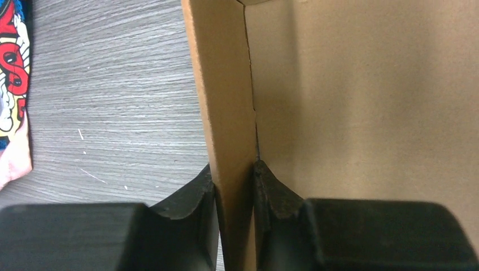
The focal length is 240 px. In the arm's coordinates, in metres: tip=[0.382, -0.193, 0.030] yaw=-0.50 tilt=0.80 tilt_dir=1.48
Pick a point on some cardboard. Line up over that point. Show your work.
Cardboard: at (363, 70)
Spot straight below the gripper: (243, 161)
Error right in the picture ≈ 0.068 m
Error up in the picture ≈ 0.055 m
Picture right, in the arm's axes = (cos(yaw), sin(yaw)) = (cos(-0.50), sin(-0.50)) = (0.878, -0.479)
Picture up, in the arm's axes = (-sin(yaw), cos(yaw)) = (0.479, 0.878)
Move = error right × picture right + error up × picture up = 0.068 × (0.878, -0.479) + 0.055 × (0.479, 0.878) = (0.086, 0.016) m
Target = tip + move = (0.382, -0.193) + (0.086, 0.016) = (0.468, -0.177) m
Distance to move = √(0.086² + 0.016²) = 0.087 m
Lined up already (within 0.02 m)? 0.087 ≥ 0.02, so no
